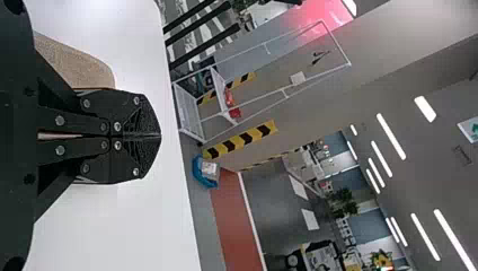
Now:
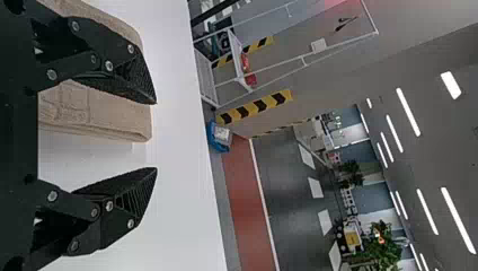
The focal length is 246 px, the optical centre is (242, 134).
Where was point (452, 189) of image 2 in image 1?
[446, 211]
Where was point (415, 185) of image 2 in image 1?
[409, 210]
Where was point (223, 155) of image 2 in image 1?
[212, 190]
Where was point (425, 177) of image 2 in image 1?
[418, 201]
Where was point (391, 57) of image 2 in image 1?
[366, 85]
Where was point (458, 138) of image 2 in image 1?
[441, 159]
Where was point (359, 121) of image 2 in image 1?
[346, 148]
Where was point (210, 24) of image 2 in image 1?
[194, 63]
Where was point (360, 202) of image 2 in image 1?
[357, 232]
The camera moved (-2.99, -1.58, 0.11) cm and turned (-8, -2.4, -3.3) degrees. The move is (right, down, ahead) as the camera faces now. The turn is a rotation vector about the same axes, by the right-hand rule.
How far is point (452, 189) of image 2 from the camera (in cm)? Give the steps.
In image 1: (446, 211)
Lens distortion: small
With the camera's turn undone = (446, 211) rotated by (8, 2.4, 3.3) degrees = (452, 188)
Parallax in y = 188 − 189 = -1 px, too small to triangulate
Depth by eye ≈ 472.5 cm
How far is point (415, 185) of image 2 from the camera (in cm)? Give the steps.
In image 1: (409, 210)
Lens distortion: small
With the camera's turn undone = (409, 210) rotated by (8, 2.4, 3.3) degrees = (414, 185)
Parallax in x = 414 − 415 = -1 px, too small to triangulate
Depth by eye ≈ 748.0 cm
